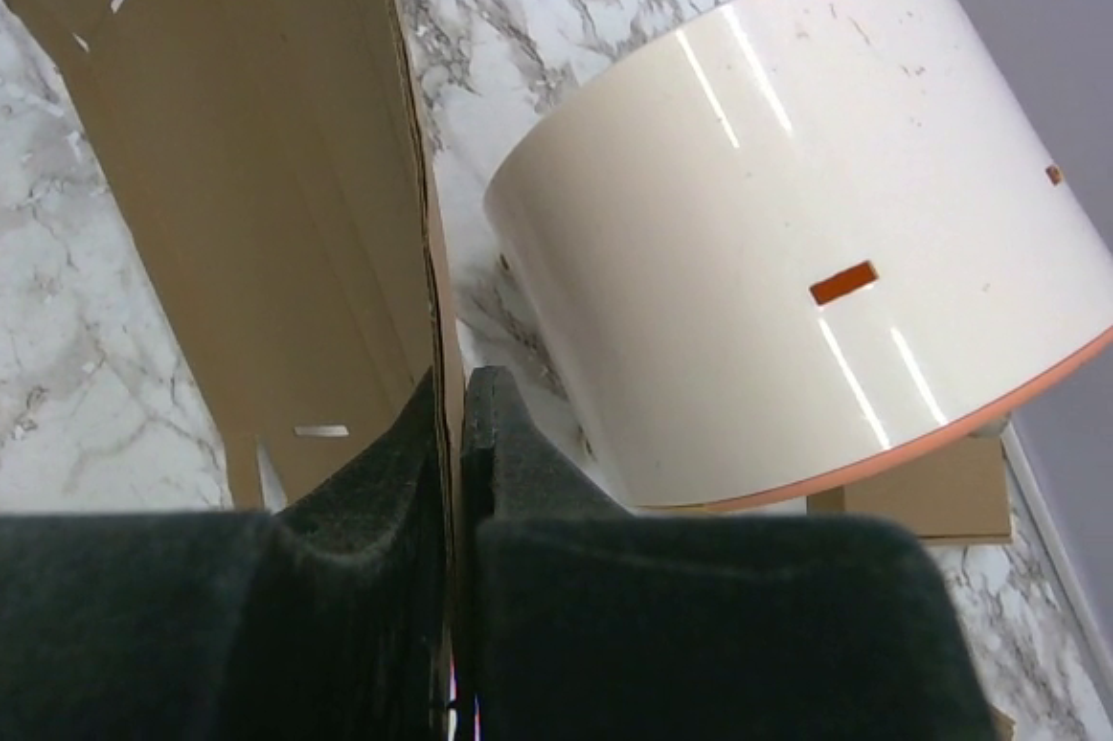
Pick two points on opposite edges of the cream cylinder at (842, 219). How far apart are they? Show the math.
Real span ≈ 21.9 cm
Edges: (555, 363), (1030, 126)
Span in pixels = sqrt((1030 - 555)^2 + (363 - 126)^2) = 531 px
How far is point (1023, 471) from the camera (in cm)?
55.5
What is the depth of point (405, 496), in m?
0.082
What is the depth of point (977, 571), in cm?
52.2
